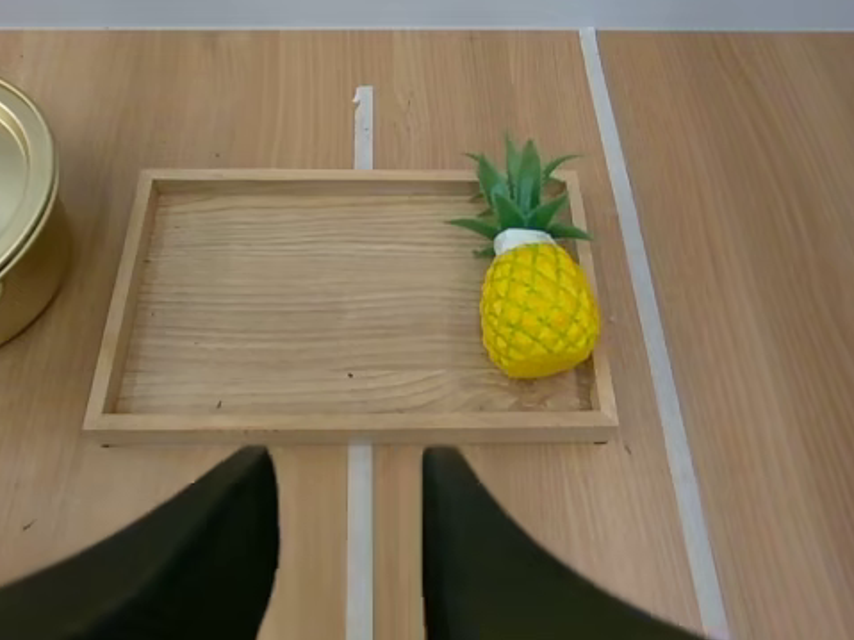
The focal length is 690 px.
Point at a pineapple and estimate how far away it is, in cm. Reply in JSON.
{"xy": [539, 305], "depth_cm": 32.4}
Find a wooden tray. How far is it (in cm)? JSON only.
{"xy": [293, 305], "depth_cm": 38.3}
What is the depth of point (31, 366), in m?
0.37
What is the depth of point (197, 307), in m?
0.38
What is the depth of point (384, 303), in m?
0.39
